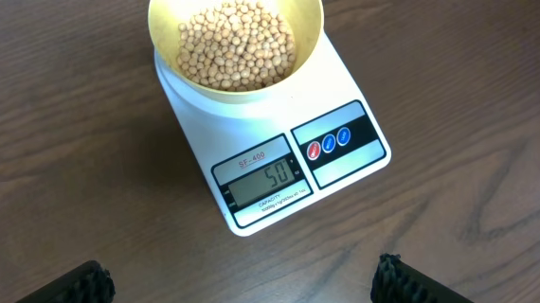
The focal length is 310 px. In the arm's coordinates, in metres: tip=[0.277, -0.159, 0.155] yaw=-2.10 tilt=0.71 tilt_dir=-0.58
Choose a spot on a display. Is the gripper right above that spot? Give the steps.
Display: at (272, 176)
Going straight down, the gripper lands at: (234, 262)
Error right in the image: about 0.029 m
Error up in the image: about 0.068 m
Image right, in the arm's axes = (cos(yaw), sin(yaw)) = (cos(-2.10), sin(-2.10)) = (-0.505, -0.863)
Image up, in the arm's axes = (-sin(yaw), cos(yaw)) = (0.863, -0.505)
Move = error right * image right + error up * image up = 0.029 * (-0.505, -0.863) + 0.068 * (0.863, -0.505) = (0.044, -0.059) m
New position = tip + move = (0.277, -0.159) + (0.044, -0.059) = (0.321, -0.218) m
Distance to move = sqrt(0.044^2 + (-0.059)^2) = 0.074 m
Lined up (within 0.02 m)? 0.074 >= 0.02, so no
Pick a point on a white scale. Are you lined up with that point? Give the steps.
White scale: at (280, 160)
Going straight down, the gripper lands at: (234, 262)
Error right in the image: about 0.036 m
Error up in the image: about 0.081 m
Image right, in the arm's axes = (cos(yaw), sin(yaw)) = (cos(-2.10), sin(-2.10)) = (-0.505, -0.863)
Image up, in the arm's axes = (-sin(yaw), cos(yaw)) = (0.863, -0.505)
Move = error right * image right + error up * image up = 0.036 * (-0.505, -0.863) + 0.081 * (0.863, -0.505) = (0.052, -0.072) m
New position = tip + move = (0.277, -0.159) + (0.052, -0.072) = (0.329, -0.231) m
Distance to move = sqrt(0.052^2 + (-0.072)^2) = 0.089 m
Lined up (within 0.02 m)? 0.089 >= 0.02, so no
